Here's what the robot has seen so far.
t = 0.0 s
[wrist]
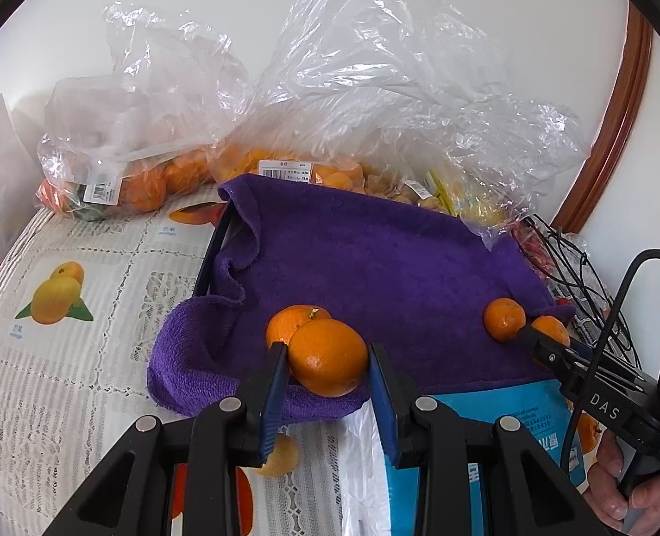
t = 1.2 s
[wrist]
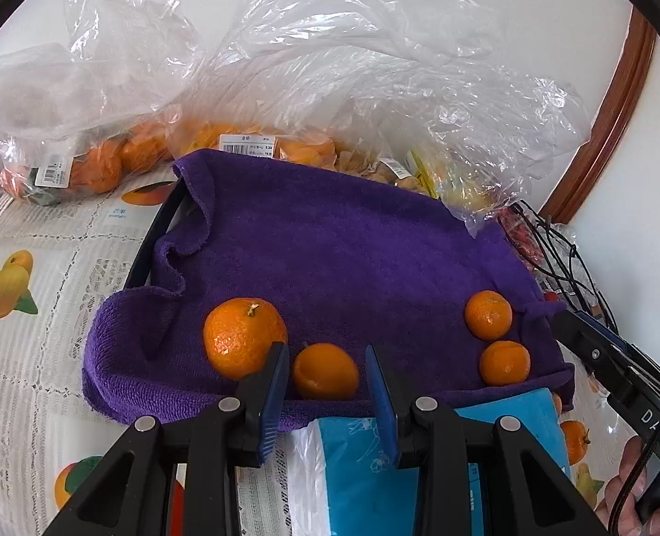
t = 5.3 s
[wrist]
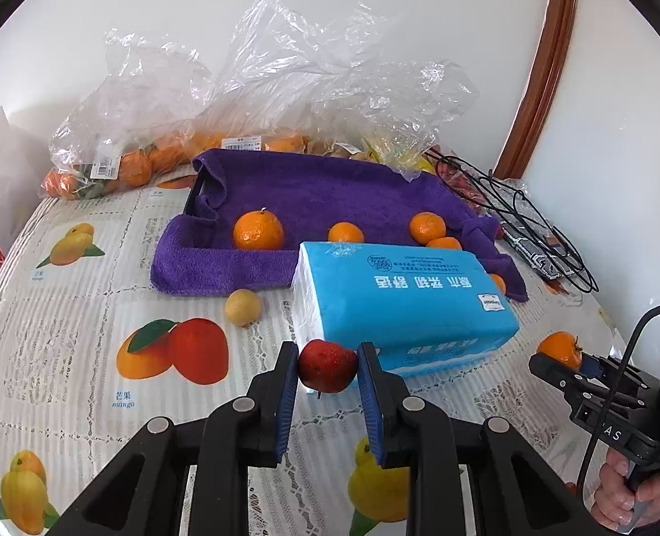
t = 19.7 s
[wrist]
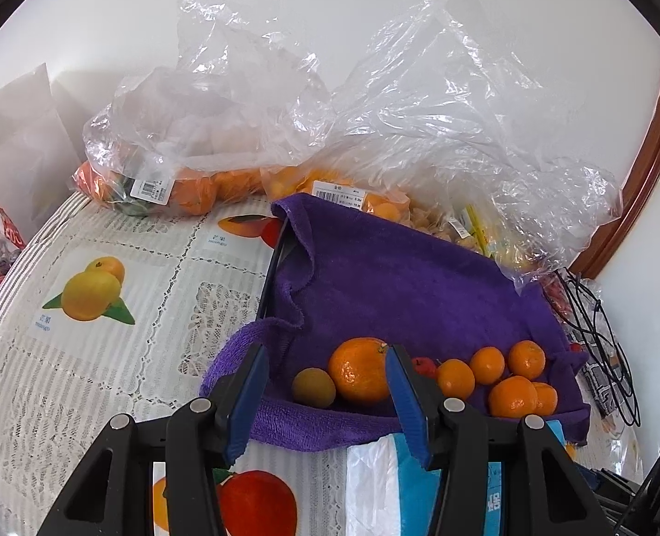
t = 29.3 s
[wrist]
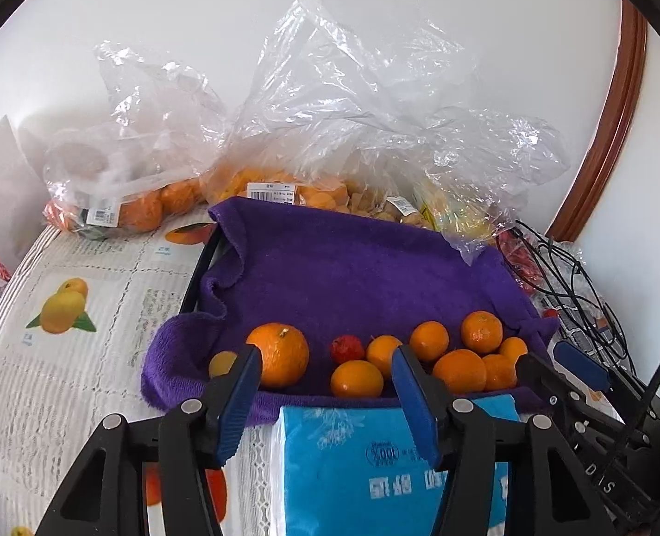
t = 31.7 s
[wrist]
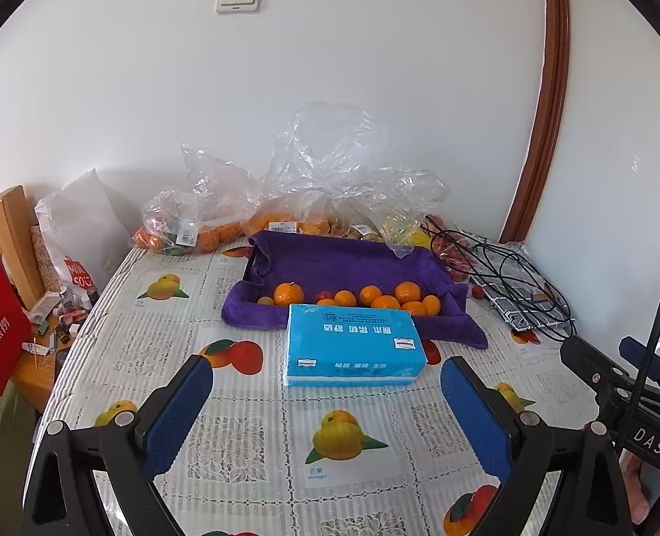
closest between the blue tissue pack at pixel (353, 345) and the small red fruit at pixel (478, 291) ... The blue tissue pack.
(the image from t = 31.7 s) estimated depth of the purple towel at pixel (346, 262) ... 53.0 cm.
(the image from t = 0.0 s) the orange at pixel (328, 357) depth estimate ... 10.1 cm.
